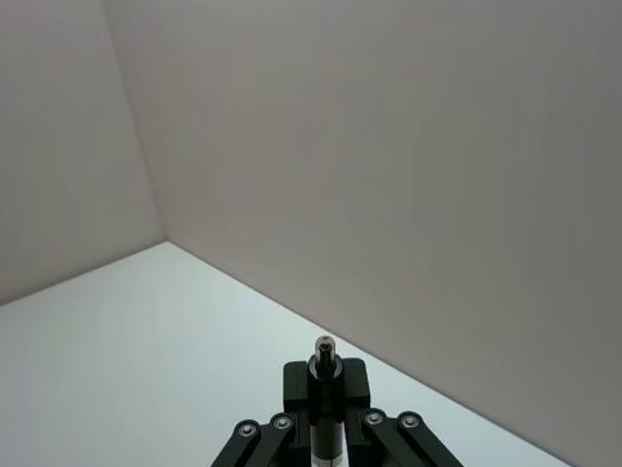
depth at the surface at (590, 43) (inches) ... 12.0
depth order the surface at (433, 8) vs the surface at (267, 21) - farther ... surface at (267, 21)
closer to camera (the surface at (347, 260) vs the surface at (528, 84)) ... surface at (528, 84)
d(the surface at (37, 430), the surface at (267, 21)) (inches) ... 19.9
the surface at (388, 319) distance from lens (inches) ... 22.0
the surface at (37, 430) camera range (inches) ... 21.9
